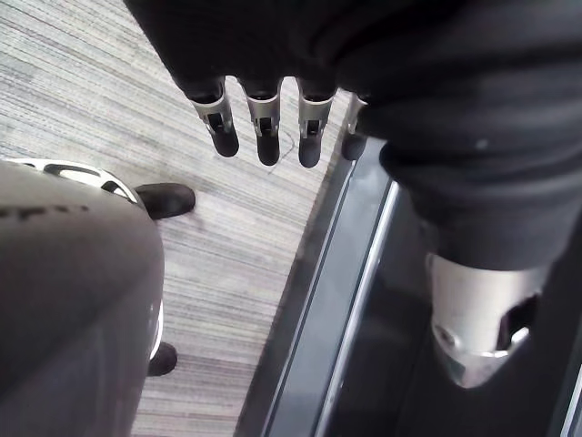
In three-dimensional space, how far apart are pixel 396,116 and pixel 467,301? Round it. Answer: approximately 6 cm
In three-dimensional space, how far apart are pixel 176,274 and pixel 435,318? Round it. Answer: approximately 54 cm
In three-dimensional space, how far apart are pixel 469,256 and pixel 241,34? Round it. Answer: approximately 8 cm
Guess how far pixel 469,256 is from the lens. Round it. Answer: approximately 7 cm
What's the extra depth of pixel 176,274 beyond pixel 435,318? Round it. Answer: approximately 45 cm
At what distance from the camera does pixel 396,116 appear? Round it. Answer: approximately 6 cm
Out of pixel 336,284 and pixel 241,34, which is closer in? Answer: pixel 241,34
